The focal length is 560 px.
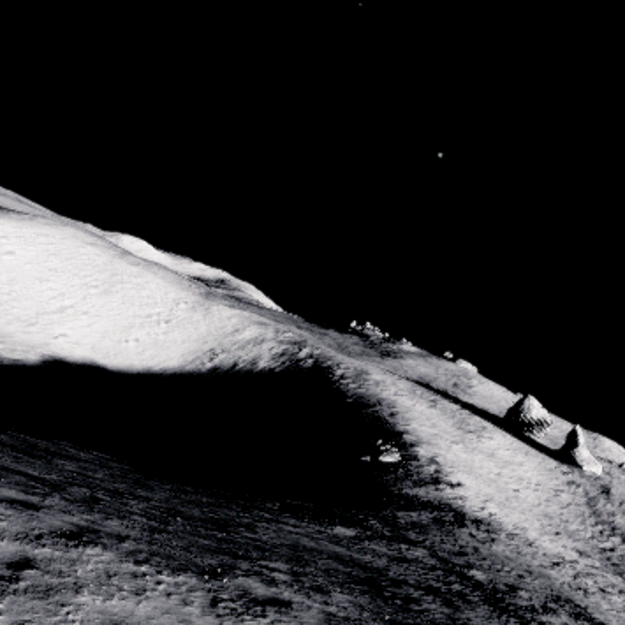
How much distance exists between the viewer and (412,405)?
74.7 m

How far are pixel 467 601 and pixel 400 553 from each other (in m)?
4.05

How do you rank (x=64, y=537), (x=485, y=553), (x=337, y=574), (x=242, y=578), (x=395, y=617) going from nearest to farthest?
(x=64, y=537) < (x=242, y=578) < (x=395, y=617) < (x=337, y=574) < (x=485, y=553)

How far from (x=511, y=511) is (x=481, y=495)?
406cm

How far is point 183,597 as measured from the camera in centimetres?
741

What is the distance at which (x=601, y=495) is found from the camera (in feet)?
239

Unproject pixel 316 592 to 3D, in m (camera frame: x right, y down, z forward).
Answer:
(0.11, 5.38, 10.28)

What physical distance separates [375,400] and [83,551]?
65.5 metres

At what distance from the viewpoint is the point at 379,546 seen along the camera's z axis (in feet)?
63.7

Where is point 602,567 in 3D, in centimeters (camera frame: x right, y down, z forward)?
(2518, 2221, 4460)

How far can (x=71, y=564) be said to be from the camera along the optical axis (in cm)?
705

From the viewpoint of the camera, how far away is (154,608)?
681 cm

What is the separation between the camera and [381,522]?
26340 mm

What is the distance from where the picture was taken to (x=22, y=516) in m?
7.81

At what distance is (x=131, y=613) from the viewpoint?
6.47 metres

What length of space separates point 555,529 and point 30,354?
6635 cm

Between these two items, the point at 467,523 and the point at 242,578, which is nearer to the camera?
the point at 242,578

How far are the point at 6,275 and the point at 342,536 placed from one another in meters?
80.4

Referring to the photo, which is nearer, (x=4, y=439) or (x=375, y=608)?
(x=375, y=608)

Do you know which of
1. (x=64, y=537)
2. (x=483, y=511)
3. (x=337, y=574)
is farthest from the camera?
(x=483, y=511)

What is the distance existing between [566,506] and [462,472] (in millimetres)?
20163

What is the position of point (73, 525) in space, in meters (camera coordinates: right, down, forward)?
(-3.47, 3.20, 8.36)

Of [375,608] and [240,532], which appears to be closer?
[375,608]
